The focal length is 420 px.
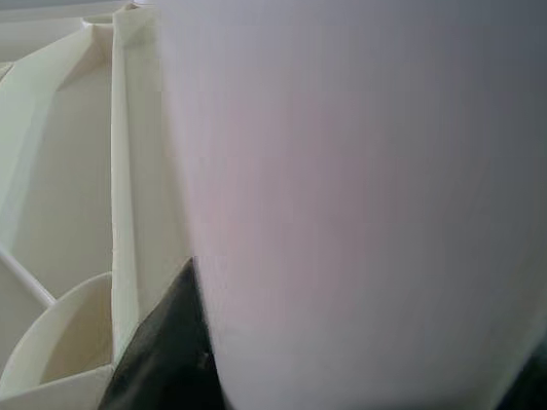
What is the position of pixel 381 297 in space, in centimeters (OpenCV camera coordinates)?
(1.3, 1.1, 4.8)

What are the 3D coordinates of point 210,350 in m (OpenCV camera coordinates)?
(-0.009, 0.021, 0.060)

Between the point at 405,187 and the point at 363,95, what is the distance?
11 millimetres

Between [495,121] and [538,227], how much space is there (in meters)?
0.02

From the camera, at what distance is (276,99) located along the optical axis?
0.07m

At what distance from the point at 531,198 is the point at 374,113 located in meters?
0.02

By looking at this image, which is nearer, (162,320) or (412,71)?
(412,71)

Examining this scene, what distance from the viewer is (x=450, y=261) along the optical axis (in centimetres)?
4.8

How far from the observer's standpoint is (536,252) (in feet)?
0.19

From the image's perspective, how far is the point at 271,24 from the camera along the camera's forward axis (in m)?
0.06

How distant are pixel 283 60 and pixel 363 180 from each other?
0.03 meters

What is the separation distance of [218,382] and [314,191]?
0.03 metres

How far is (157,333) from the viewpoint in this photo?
0.06 meters

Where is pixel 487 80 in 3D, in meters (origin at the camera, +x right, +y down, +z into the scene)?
(0.022, -0.013, 0.041)

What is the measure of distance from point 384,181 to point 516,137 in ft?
0.05

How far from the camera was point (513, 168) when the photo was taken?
46 millimetres

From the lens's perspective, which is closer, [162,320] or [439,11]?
[439,11]

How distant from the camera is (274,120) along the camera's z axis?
6.6cm

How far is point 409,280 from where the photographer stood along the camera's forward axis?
47mm

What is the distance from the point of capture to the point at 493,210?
0.05m
